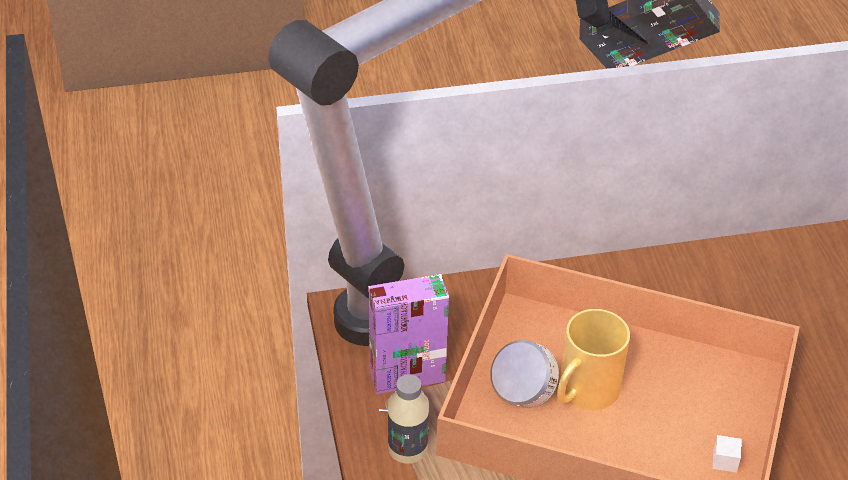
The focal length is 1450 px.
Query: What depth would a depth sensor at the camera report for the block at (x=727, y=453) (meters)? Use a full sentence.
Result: The camera's distance to the block at (x=727, y=453) comes out to 1.80 metres.
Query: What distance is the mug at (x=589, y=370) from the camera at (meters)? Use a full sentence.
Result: Seen from the camera, the mug at (x=589, y=370) lies at a depth of 1.83 metres.
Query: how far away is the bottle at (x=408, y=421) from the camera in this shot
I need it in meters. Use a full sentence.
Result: The distance between the lens and the bottle at (x=408, y=421) is 1.76 metres.
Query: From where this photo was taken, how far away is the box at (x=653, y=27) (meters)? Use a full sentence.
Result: Along the camera's viewing axis, the box at (x=653, y=27) is 2.05 metres out.
